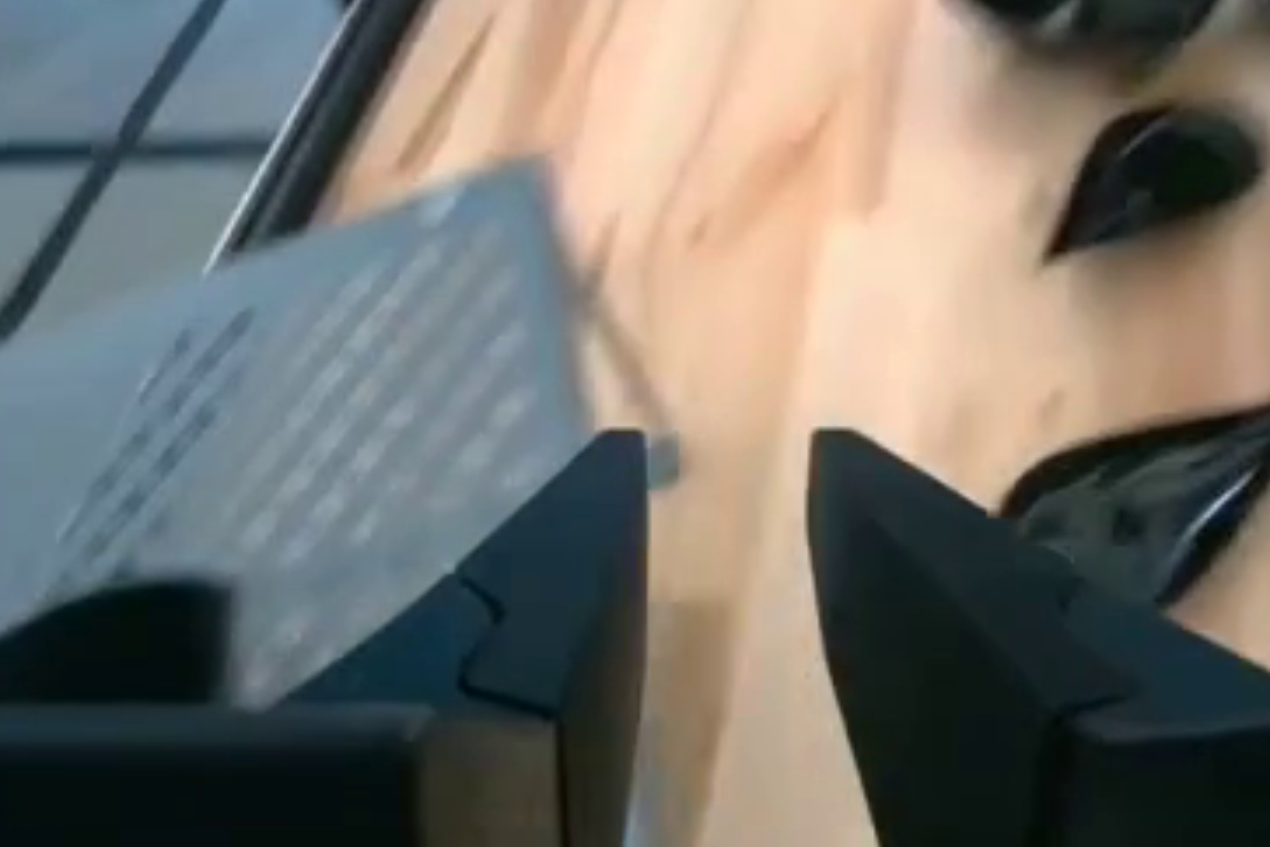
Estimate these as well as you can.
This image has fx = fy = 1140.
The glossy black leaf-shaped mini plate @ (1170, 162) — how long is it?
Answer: The longest visible dimension of the glossy black leaf-shaped mini plate @ (1170, 162) is 0.063 m.
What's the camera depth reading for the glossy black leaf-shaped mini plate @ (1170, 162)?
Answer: Relative to the camera, the glossy black leaf-shaped mini plate @ (1170, 162) sits at a depth of 0.361 m.
